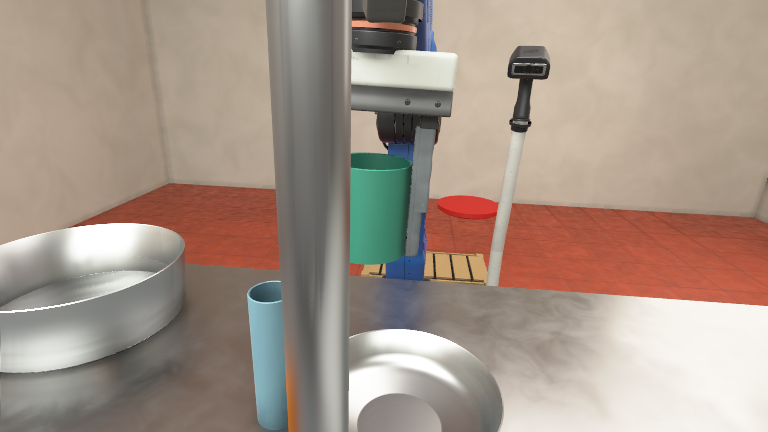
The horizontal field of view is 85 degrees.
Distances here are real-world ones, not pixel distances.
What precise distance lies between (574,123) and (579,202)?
772 mm

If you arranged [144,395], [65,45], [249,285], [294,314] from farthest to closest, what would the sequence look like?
[65,45] > [249,285] > [144,395] > [294,314]

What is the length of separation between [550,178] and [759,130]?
5.938ft

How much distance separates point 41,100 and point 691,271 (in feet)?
14.944

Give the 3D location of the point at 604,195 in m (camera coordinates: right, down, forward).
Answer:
(2.127, -0.198, 4.029)

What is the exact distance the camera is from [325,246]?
0.422 ft

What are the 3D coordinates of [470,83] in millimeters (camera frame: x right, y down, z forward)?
(788, -1207, 3806)

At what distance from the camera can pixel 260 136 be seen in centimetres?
414.4

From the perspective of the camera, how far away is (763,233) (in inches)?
139.83

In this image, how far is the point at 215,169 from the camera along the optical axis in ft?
14.108

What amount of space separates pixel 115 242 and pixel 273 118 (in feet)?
2.452

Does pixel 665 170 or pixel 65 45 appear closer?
pixel 65 45

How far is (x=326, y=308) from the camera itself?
0.136 m

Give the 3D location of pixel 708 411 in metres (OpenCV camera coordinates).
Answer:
(0.371, 0.224, 0.478)

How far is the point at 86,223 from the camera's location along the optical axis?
3.239 m

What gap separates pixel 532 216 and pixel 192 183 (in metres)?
3.417

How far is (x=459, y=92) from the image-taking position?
384.0 cm

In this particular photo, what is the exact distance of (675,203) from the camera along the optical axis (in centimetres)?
399.4

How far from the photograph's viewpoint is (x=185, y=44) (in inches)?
154.30

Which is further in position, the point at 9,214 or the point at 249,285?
the point at 9,214

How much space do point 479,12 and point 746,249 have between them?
283.5cm

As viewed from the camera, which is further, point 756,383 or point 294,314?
point 756,383

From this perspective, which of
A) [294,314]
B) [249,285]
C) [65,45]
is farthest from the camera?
[65,45]
